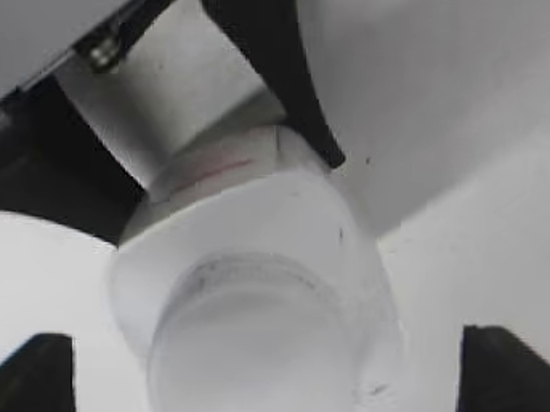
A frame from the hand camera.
Give me the range from the camera to the surface at column 210, row 172.
Answer:
Its depth is about 19 cm.
Find the cap. Give the pixel, then the depth in cm. If it isn't there, say "none".
Answer:
column 249, row 348, 15 cm
depth of the surface at column 411, row 92
Answer:
26 cm, roughly.
